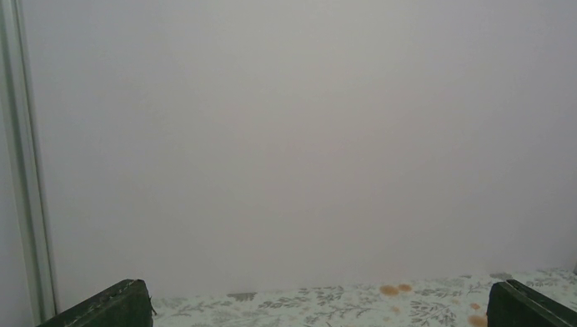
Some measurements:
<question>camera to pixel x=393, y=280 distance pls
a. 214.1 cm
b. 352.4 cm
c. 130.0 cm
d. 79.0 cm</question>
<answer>d</answer>
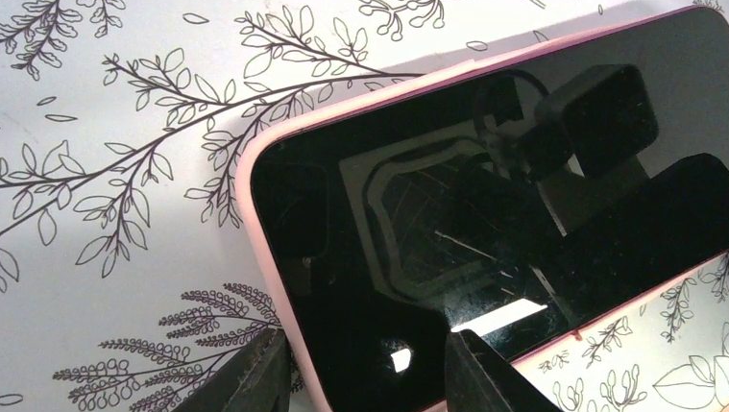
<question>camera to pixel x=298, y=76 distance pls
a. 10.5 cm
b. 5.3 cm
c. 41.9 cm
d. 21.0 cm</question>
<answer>a</answer>
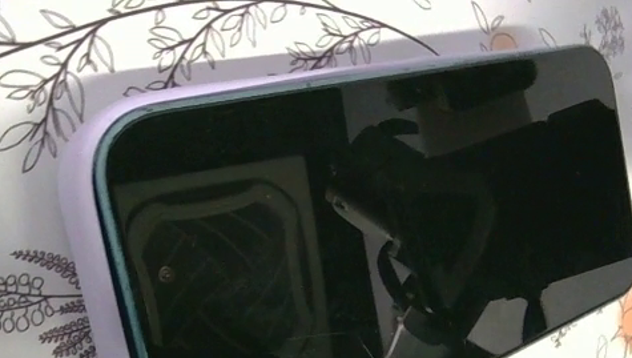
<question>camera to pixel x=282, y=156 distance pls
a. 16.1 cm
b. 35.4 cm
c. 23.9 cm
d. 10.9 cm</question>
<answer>d</answer>
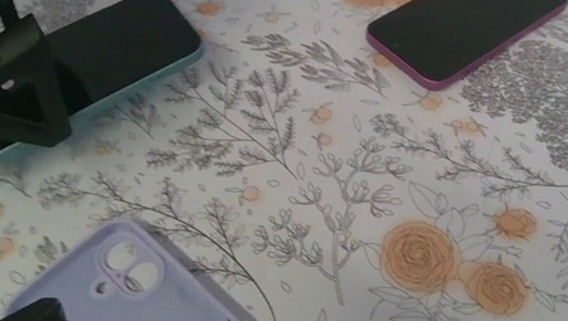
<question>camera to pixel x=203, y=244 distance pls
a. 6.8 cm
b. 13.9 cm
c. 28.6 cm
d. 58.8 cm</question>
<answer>c</answer>
